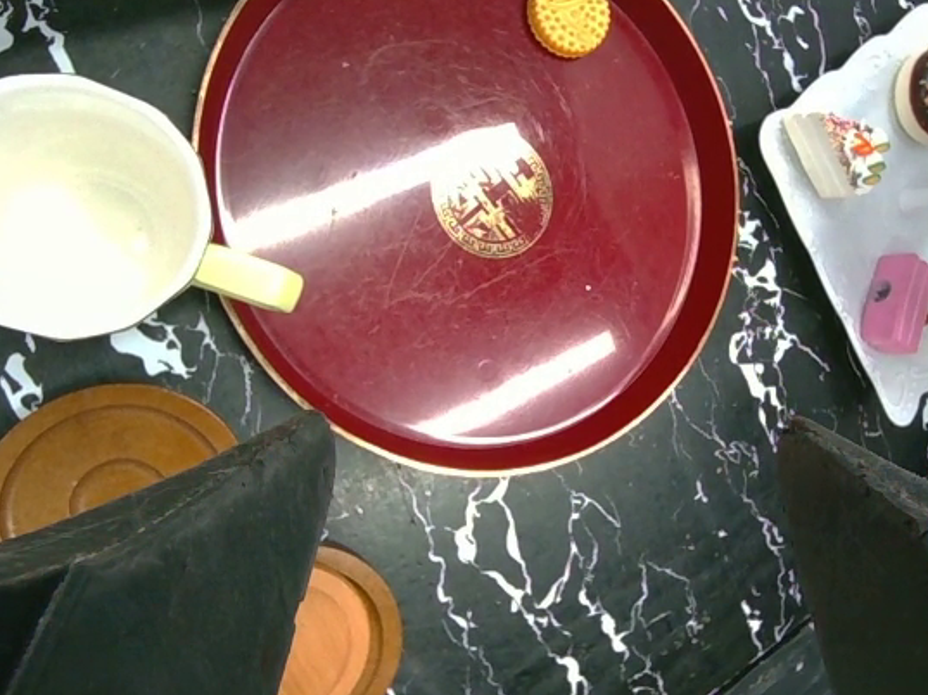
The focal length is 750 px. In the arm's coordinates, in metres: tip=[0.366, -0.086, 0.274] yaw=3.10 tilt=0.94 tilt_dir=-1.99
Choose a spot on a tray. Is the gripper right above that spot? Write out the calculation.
Tray: at (365, 18)
Going straight down, the gripper lands at: (323, 356)
Gap right in the image ≈ 0.020 m
Gap up in the image ≈ 0.171 m
Image right, in the arm's axes = (cos(yaw), sin(yaw)) = (cos(3.10), sin(3.10)) = (-0.999, 0.042)
Image up, in the arm's axes = (-sin(yaw), cos(yaw)) = (-0.042, -0.999)
Move = gap right × image right + gap up × image up = 0.020 × (-0.999, 0.042) + 0.171 × (-0.042, -0.999) = (-0.027, -0.170) m
Target = tip + move = (0.366, -0.086) + (-0.027, -0.170) = (0.339, -0.256) m
Length of the move = √((-0.027)² + (-0.170)²) = 0.172 m
Lined up (within 0.02 m)? 0.172 ≥ 0.02, so no
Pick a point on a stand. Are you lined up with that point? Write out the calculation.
Stand: at (856, 265)
Going straight down, the gripper lands at: (323, 356)
Gap right in the image ≈ 0.366 m
Gap up in the image ≈ 0.058 m
Image right, in the arm's axes = (cos(yaw), sin(yaw)) = (cos(3.10), sin(3.10)) = (-0.999, 0.042)
Image up, in the arm's axes = (-sin(yaw), cos(yaw)) = (-0.042, -0.999)
Move = gap right × image right + gap up × image up = 0.366 × (-0.999, 0.042) + 0.058 × (-0.042, -0.999) = (-0.368, -0.043) m
Target = tip + move = (0.366, -0.086) + (-0.368, -0.043) = (-0.002, -0.129) m
Length of the move = √((-0.368)² + (-0.043)²) = 0.371 m
Lined up (within 0.02 m)? 0.371 ≥ 0.02, so no
